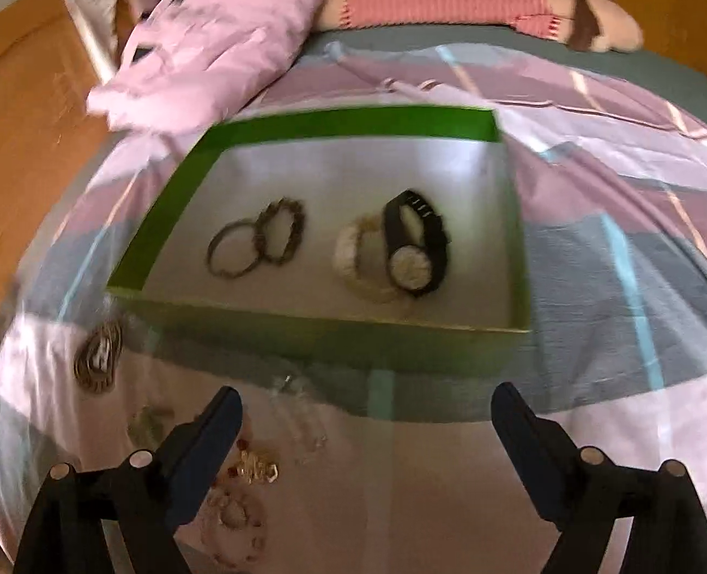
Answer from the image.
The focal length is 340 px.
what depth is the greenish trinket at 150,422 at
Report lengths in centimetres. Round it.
21 cm

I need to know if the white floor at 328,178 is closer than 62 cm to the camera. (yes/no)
yes

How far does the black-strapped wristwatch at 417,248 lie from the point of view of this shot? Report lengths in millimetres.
200 mm

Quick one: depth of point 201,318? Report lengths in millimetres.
193 mm

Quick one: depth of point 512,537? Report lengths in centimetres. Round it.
14 cm

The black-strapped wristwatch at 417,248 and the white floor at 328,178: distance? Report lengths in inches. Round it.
6 in

